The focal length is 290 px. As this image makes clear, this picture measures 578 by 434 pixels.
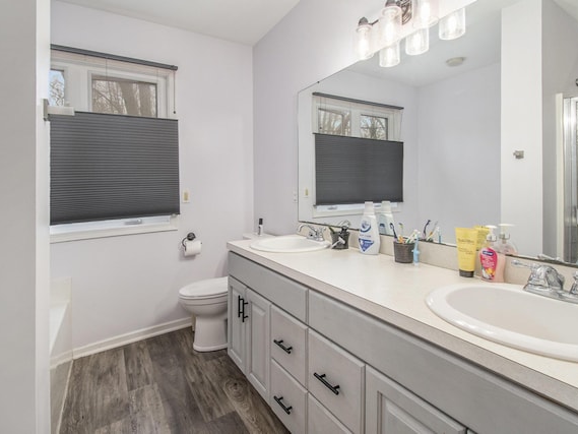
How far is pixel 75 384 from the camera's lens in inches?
72.6

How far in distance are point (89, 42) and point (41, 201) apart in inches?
75.7

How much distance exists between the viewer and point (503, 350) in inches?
24.9

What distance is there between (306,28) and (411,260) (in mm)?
1823

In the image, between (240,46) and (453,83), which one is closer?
(453,83)

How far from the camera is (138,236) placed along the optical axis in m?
2.42

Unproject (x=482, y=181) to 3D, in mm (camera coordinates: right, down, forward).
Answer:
(796, -146, 1222)

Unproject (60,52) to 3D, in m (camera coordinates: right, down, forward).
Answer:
(-1.65, -1.18, 2.07)

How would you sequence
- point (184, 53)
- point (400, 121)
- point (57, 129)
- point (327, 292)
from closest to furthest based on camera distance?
point (327, 292)
point (400, 121)
point (57, 129)
point (184, 53)

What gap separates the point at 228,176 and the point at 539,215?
2.34 meters

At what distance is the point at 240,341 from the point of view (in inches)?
72.0

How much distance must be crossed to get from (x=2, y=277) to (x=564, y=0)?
186 centimetres

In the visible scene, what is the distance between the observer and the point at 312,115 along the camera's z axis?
2117 mm

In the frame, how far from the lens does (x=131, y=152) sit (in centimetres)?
232

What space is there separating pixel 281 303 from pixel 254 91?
2256 millimetres

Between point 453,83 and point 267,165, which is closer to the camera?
point 453,83

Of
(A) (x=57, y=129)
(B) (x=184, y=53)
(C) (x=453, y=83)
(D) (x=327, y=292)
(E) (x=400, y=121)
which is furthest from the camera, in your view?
(B) (x=184, y=53)

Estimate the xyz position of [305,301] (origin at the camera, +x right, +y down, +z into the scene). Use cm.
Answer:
(7, 35, 122)

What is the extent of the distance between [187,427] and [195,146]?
2082 mm

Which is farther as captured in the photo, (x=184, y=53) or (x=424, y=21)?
(x=184, y=53)

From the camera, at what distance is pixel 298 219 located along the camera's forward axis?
2314 mm

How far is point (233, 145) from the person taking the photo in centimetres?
283

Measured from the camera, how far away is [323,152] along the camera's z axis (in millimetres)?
2078
